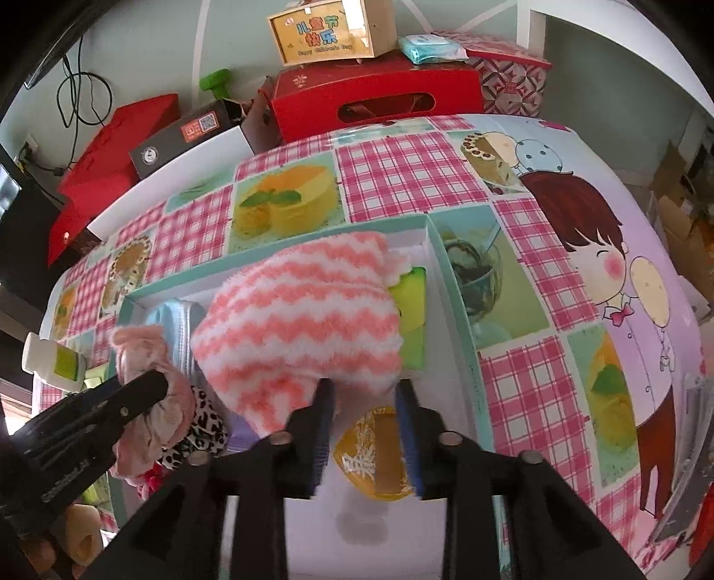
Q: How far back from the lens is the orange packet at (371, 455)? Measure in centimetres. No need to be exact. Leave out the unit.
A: 13
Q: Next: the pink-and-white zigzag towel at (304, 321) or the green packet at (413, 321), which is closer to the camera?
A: pink-and-white zigzag towel
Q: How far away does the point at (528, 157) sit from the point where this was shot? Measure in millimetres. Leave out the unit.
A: 215
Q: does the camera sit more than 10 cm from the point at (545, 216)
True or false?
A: True
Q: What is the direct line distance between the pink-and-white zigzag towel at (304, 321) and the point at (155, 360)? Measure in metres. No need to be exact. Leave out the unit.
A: 0.11
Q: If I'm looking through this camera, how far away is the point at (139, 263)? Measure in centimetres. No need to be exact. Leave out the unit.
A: 26
